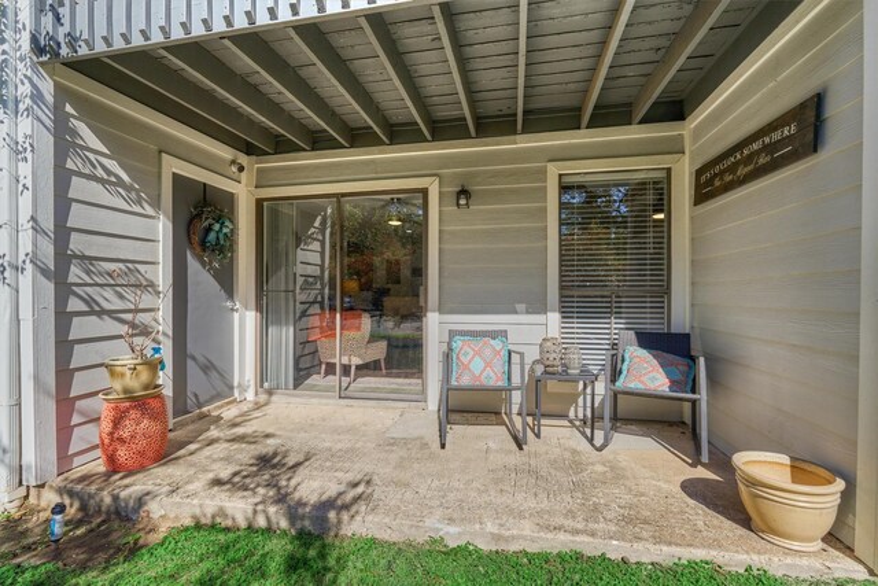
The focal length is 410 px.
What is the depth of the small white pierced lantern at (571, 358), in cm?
317.0
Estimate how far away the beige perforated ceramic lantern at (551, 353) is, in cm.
324.4
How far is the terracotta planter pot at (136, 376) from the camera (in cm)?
257.4
